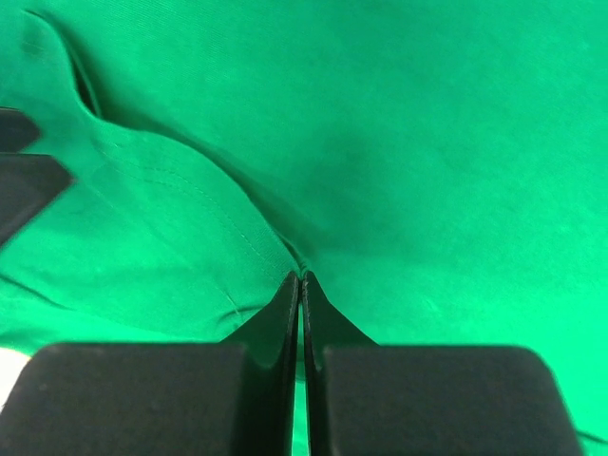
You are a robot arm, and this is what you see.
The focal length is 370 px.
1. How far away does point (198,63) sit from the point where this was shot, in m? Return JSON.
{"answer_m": 0.142}
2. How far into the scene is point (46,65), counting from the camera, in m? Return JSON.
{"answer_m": 0.154}
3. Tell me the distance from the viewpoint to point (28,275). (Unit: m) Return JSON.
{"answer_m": 0.219}
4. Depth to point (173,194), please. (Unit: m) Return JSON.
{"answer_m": 0.170}
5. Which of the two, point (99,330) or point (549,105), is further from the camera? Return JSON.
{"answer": "point (99,330)"}
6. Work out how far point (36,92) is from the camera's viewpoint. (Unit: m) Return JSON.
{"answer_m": 0.163}
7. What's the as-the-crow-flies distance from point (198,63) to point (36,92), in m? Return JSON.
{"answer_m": 0.080}
